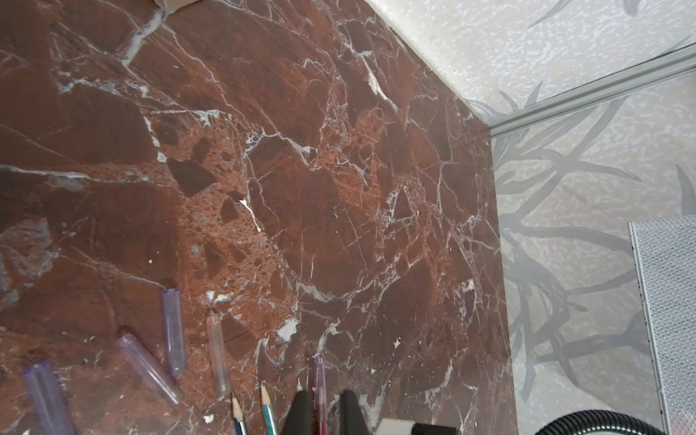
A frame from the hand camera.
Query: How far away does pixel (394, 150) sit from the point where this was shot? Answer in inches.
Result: 15.9 inches
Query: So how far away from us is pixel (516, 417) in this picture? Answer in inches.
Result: 23.6 inches
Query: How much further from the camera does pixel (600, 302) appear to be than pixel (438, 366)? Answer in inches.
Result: 8.2 inches
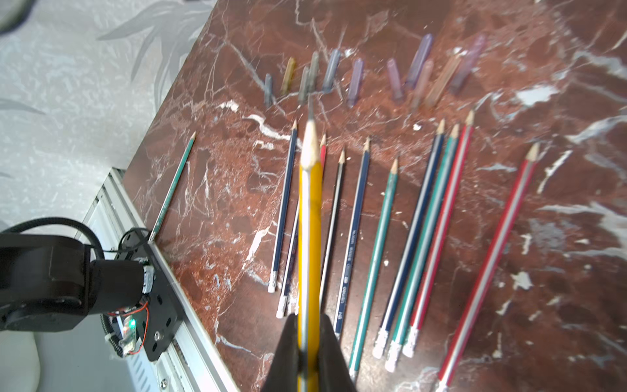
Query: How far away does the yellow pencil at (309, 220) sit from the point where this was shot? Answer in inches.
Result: 2.9 inches
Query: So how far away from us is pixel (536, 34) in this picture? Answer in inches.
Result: 6.7 inches
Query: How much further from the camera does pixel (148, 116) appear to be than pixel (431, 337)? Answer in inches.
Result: 13.9 inches
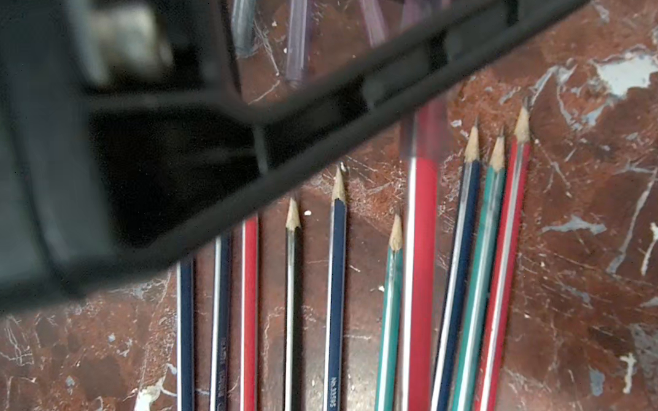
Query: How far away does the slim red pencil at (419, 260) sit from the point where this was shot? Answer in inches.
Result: 3.3 inches
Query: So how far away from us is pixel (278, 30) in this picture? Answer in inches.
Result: 8.5 inches
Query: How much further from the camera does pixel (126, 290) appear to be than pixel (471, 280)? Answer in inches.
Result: 3.7 inches
